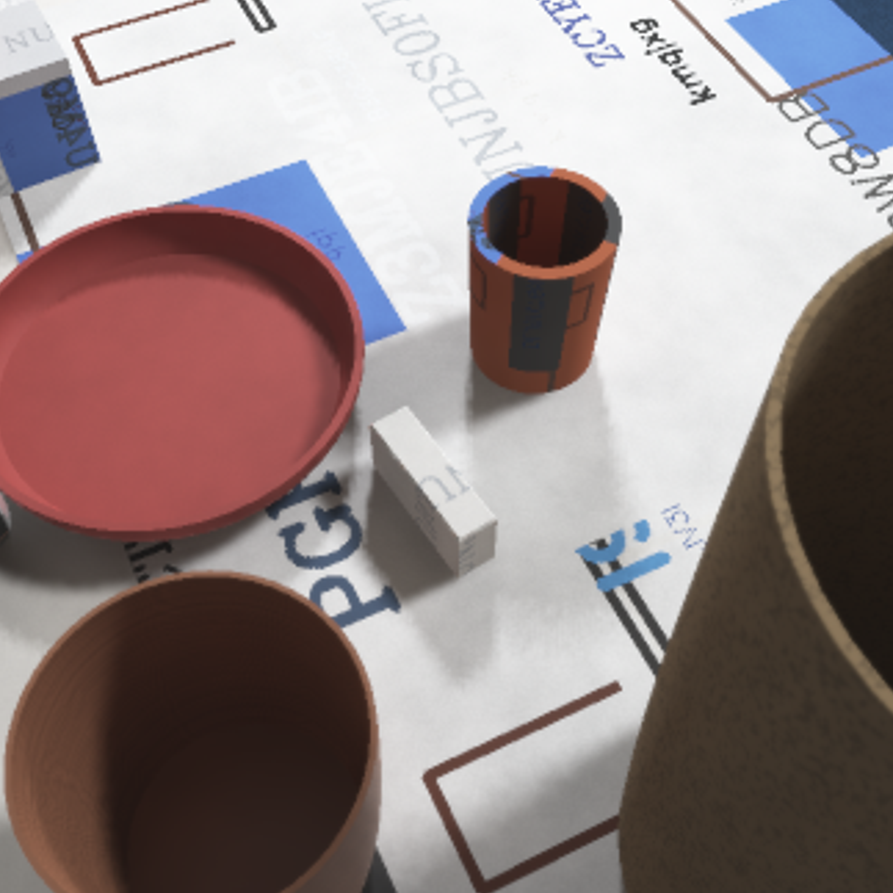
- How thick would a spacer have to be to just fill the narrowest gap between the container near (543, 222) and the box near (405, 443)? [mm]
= 41
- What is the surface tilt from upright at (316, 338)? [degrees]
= 89
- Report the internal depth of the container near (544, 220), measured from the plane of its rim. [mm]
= 61
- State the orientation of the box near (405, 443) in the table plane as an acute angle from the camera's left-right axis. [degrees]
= 56
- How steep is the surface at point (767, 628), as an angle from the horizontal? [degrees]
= 90
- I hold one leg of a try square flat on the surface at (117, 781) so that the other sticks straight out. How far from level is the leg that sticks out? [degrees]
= 6
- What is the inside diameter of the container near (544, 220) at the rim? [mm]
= 41
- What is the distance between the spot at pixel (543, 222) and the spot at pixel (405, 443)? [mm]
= 95
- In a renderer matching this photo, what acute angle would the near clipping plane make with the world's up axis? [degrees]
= 57
